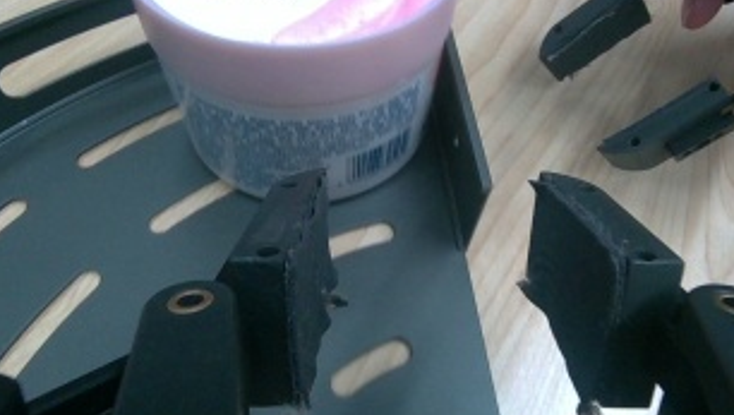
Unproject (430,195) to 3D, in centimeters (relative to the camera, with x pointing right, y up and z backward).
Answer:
(2.3, 0.4, -18.6)

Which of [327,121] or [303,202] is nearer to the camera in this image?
[303,202]

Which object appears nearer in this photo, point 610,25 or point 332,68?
point 332,68

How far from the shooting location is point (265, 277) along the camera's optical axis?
7.5cm

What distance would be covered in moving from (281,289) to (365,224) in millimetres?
105

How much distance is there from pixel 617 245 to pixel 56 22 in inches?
7.31

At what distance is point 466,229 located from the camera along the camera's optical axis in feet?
0.559

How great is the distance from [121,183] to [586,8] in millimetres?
179

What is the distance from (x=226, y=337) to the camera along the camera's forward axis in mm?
65

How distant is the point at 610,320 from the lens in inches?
2.98

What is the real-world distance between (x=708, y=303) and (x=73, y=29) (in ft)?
0.656

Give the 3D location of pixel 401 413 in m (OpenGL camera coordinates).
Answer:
(0.010, -0.058, -0.146)

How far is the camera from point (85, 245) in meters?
0.171

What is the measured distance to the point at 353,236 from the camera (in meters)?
0.176

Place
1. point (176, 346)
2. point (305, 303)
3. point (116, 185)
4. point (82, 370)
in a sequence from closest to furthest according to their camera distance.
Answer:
point (176, 346)
point (305, 303)
point (82, 370)
point (116, 185)

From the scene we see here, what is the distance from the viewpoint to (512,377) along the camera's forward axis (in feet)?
0.504

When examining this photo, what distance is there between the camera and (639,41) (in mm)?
237
